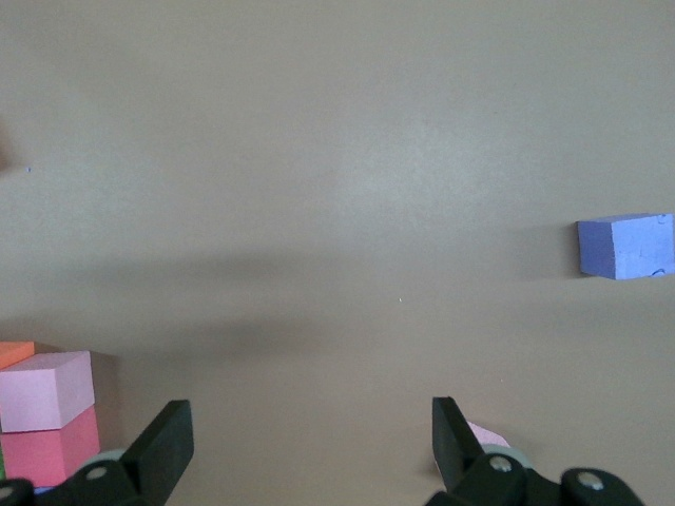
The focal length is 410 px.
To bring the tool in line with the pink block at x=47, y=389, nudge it left.
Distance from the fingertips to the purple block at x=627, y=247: 381 millimetres.
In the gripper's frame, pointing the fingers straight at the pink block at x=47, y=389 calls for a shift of 280 millimetres left and 103 millimetres down.
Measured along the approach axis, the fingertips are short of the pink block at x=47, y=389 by 234 millimetres.
